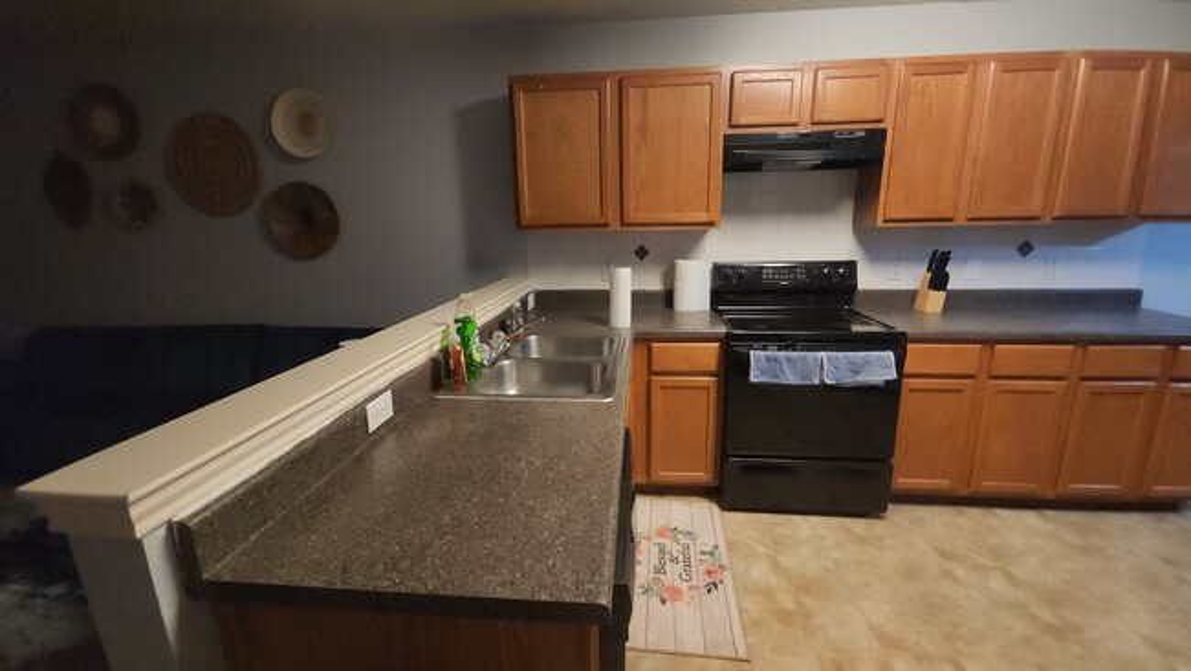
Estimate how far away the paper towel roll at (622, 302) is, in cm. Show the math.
Edge pixels: (621, 266), (620, 329)
Real size ≈ 29.4 cm
Size in the image = √((621 − 620)² + (329 − 266)²) = 63 px
Focal length ≈ 490 px
Distance = focal length × real size / size in the image = 490 × 29.4 / 63 = 228.7 cm
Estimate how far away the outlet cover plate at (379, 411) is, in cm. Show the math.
Edge pixels: (391, 391), (369, 433)
Real size ≈ 11.7 cm
Size in the image = √((391 − 369)² + (433 − 391)²) = 47 px
Distance = focal length × real size / size in the image = 490 × 11.7 / 47 = 122.0 cm
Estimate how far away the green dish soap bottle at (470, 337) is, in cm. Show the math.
Edge pixels: (462, 293), (473, 380)
Real size ≈ 27.9 cm
Size in the image = √((473 − 462)² + (380 − 293)²) = 88 px
Distance = focal length × real size / size in the image = 490 × 27.9 / 88 = 155.4 cm
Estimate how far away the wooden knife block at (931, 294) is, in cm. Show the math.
Edge pixels: (930, 273), (930, 313)
Real size ≈ 21.0 cm
Size in the image = 313 − 273 = 40 px
Distance = focal length × real size / size in the image = 490 × 21.0 / 40 = 257.2 cm
